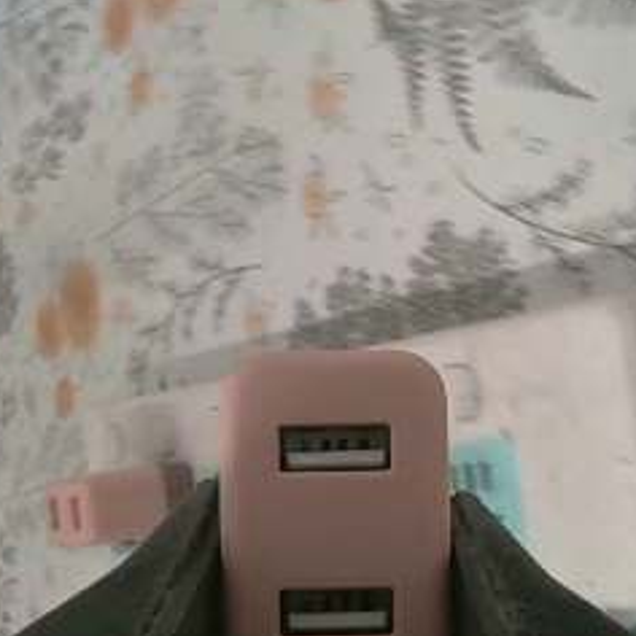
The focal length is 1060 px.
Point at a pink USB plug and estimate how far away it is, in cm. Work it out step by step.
Position in the image: (332, 435)
Edge pixels: (222, 530), (448, 530)
Size in the image = 448 - 222 = 226 px
True size ≈ 2.4 cm
Depth = focal length * true size / size in the image = 1060 * 2.4 / 226 = 11.3 cm
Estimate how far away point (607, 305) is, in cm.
26.0
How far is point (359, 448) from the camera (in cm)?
11.7
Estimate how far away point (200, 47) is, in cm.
43.6
